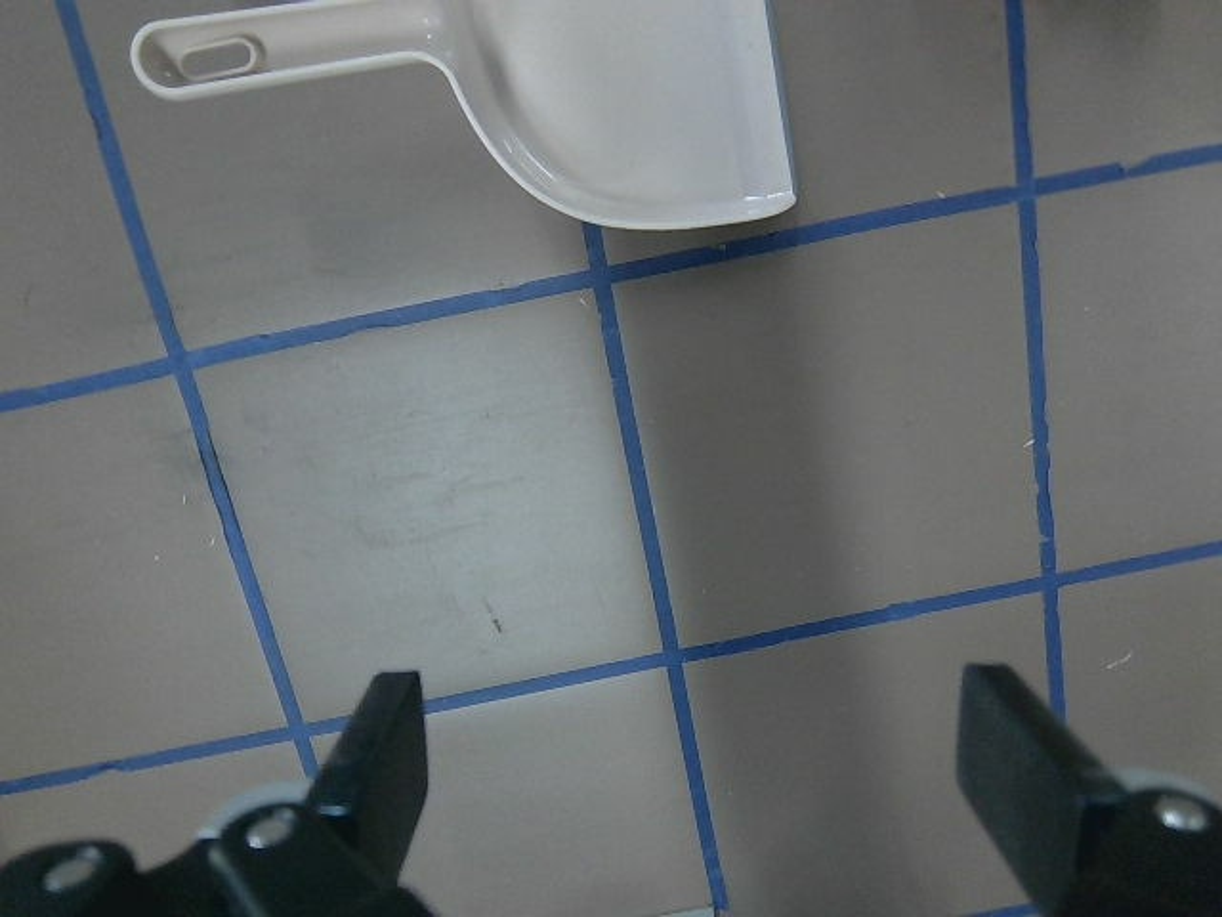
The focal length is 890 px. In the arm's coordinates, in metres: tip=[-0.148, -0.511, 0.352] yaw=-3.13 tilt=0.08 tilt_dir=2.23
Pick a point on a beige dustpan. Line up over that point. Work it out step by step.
Beige dustpan: at (611, 98)
Where the gripper would land: (629, 356)
Error right in the image: about -0.006 m
Error up in the image: about 0.135 m
Image right, in the arm's axes = (cos(yaw), sin(yaw)) = (cos(-3.13), sin(-3.13)) = (-1.000, -0.012)
Image up, in the arm's axes = (-sin(yaw), cos(yaw)) = (0.012, -1.000)
Move = error right * image right + error up * image up = -0.006 * (-1.000, -0.012) + 0.135 * (0.012, -1.000) = (0.008, -0.135) m
New position = tip + move = (-0.148, -0.511) + (0.008, -0.135) = (-0.140, -0.646) m
Distance to move = sqrt(0.008^2 + (-0.135)^2) = 0.135 m
Already lined up (within 0.02 m)? 0.135 >= 0.02, so no
